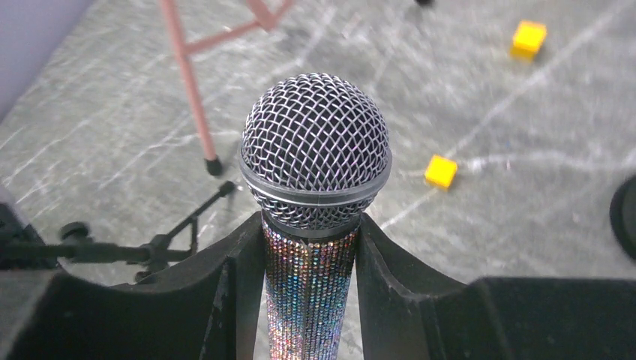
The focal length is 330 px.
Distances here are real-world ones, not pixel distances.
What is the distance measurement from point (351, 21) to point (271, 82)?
0.446ft

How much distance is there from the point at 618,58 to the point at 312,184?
1.349 feet

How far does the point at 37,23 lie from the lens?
60.1cm

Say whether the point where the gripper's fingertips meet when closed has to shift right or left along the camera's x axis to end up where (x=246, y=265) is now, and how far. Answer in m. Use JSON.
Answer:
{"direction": "left", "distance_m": 0.019}

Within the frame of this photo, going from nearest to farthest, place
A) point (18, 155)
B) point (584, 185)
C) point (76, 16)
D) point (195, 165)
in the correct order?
point (584, 185) < point (195, 165) < point (18, 155) < point (76, 16)

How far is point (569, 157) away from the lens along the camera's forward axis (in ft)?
1.062

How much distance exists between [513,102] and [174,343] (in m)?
0.392

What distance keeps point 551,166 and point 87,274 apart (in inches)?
23.68

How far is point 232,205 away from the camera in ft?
1.378

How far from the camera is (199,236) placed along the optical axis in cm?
42.2

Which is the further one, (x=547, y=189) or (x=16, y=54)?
(x=16, y=54)

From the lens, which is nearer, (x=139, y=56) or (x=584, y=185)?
(x=584, y=185)

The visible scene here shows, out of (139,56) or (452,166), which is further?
(139,56)

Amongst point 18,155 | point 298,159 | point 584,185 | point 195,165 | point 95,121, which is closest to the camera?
point 298,159

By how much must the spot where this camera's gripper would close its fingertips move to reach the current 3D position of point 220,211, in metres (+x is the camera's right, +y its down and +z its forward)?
(-0.129, 0.024, 0.274)

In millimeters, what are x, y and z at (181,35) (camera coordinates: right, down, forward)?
(-139, -140, 316)

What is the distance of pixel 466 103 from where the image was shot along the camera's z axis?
0.367 meters

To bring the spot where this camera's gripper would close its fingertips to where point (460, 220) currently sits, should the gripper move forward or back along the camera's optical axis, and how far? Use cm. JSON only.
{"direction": "forward", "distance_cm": 18.9}

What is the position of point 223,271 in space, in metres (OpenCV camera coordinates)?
(-0.026, 0.024, 0.084)

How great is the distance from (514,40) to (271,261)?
36.3 centimetres

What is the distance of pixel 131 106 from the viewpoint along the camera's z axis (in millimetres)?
519

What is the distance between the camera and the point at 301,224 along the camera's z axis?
104mm

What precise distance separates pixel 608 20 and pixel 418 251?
32.1cm

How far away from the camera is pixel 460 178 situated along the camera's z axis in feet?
1.145

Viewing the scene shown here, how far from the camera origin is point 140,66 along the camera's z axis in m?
0.537

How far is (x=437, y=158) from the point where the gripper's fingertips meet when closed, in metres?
0.227

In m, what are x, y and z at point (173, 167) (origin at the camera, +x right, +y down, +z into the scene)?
(-0.215, -0.016, 0.463)
